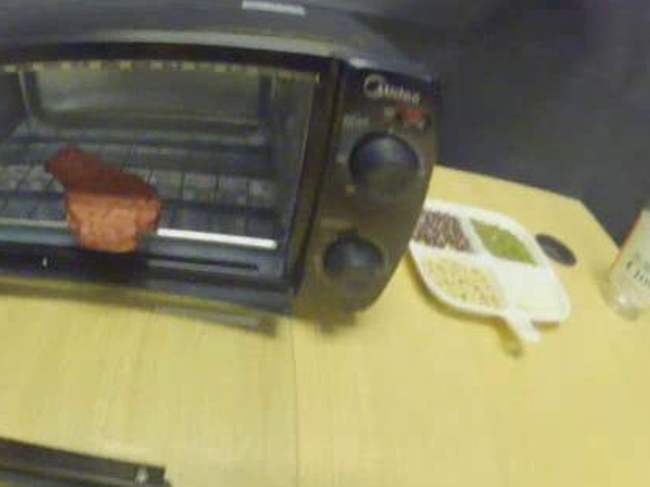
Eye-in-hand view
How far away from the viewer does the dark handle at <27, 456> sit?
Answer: Around 171 mm
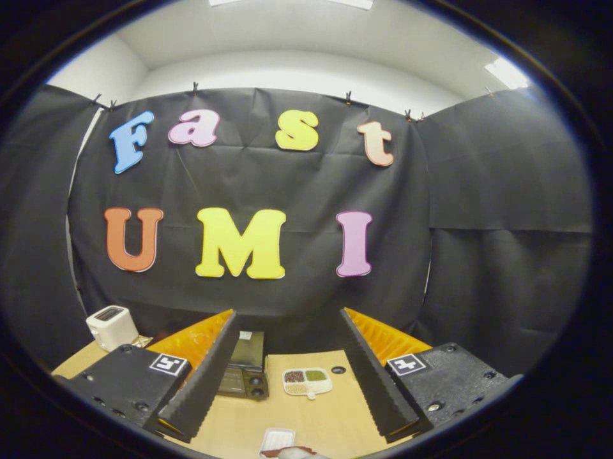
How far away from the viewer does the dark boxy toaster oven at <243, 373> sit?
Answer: Around 343 mm
